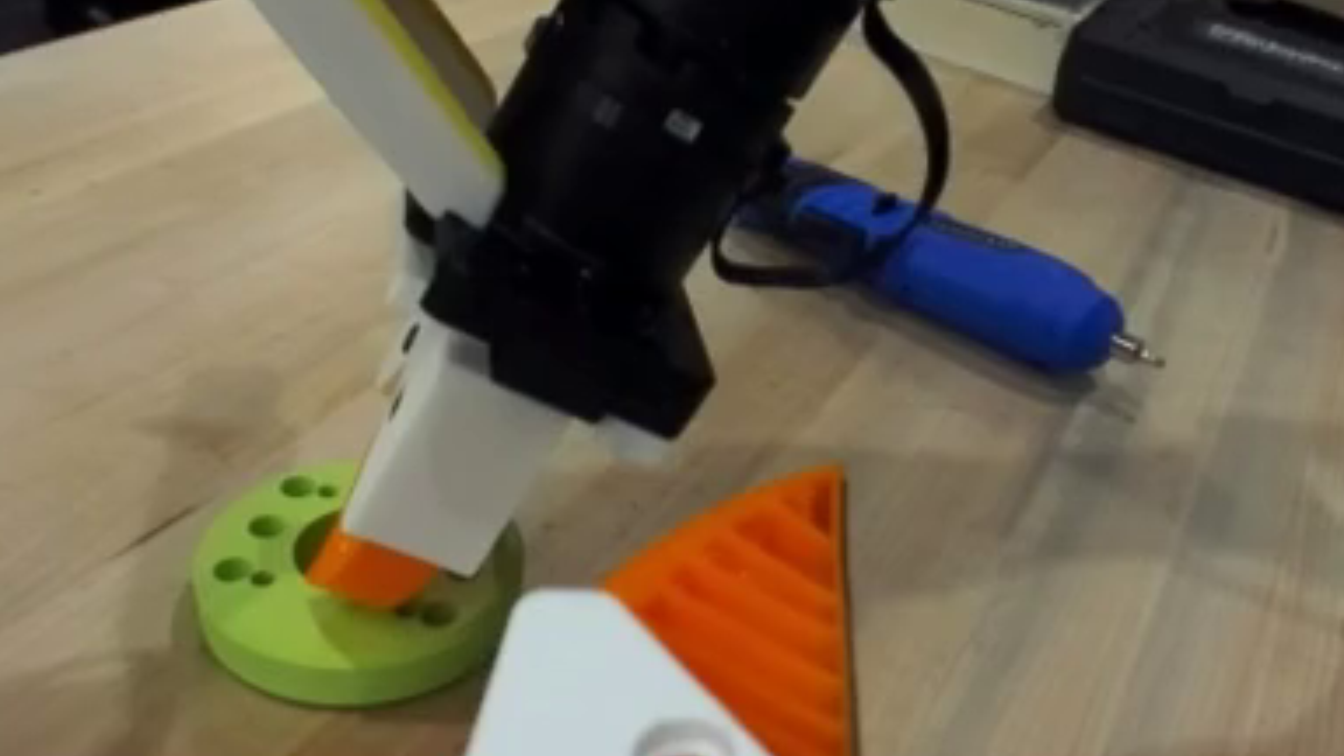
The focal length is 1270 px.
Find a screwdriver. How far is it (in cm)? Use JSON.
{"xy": [946, 281], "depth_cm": 55.3}
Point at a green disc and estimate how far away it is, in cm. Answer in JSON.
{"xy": [316, 645], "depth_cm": 34.0}
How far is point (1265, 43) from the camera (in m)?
0.84
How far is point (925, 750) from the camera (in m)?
0.37
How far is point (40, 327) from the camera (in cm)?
46.0
